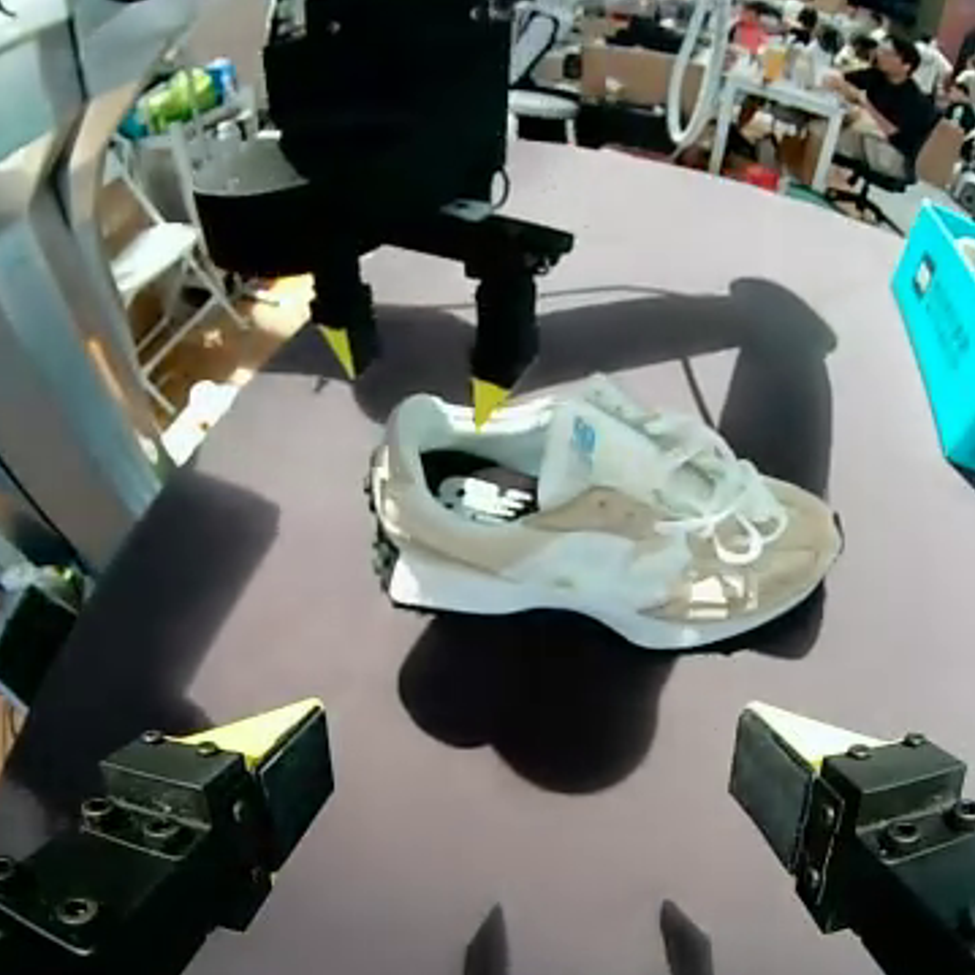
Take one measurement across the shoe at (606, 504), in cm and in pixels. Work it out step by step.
Physical span ~ 12.1 cm
Edges: (587, 615), (625, 395)
Span in pixels = sqrt((625 - 587)**2 + (615 - 395)**2) = 223 px
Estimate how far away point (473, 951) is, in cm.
22.5
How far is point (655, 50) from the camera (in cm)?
200.4
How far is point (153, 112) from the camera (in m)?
1.227
